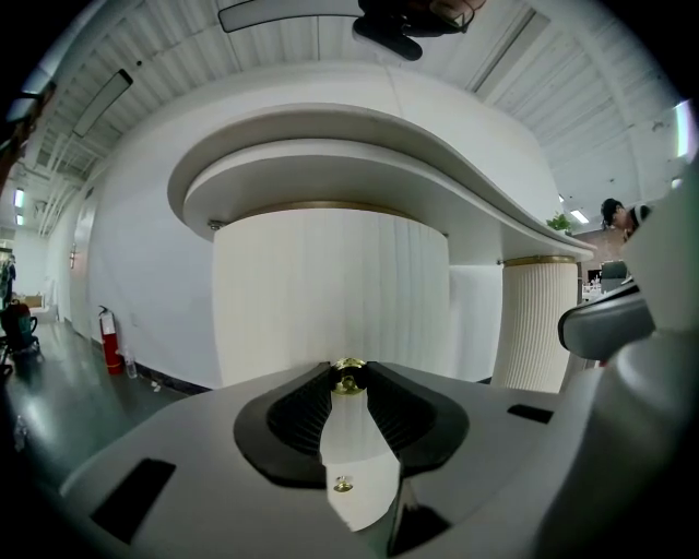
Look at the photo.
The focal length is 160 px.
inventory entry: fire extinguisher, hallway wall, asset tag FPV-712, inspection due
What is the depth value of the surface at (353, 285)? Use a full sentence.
The surface at (353, 285) lies at roughly 11.0 cm from the camera.
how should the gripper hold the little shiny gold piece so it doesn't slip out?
grip it firmly and centered
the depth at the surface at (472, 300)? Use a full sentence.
From the viewpoint of this photo, the surface at (472, 300) is 72.2 cm away.
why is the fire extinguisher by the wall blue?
it's not blue, the fire extinguisher by the wall is red.
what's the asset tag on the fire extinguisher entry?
the asset tag is FPV-712.
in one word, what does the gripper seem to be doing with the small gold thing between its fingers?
grasping
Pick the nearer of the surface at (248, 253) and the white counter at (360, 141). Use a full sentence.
Of the white counter at (360, 141) and the surface at (248, 253), the one nearer the lens is the white counter at (360, 141).
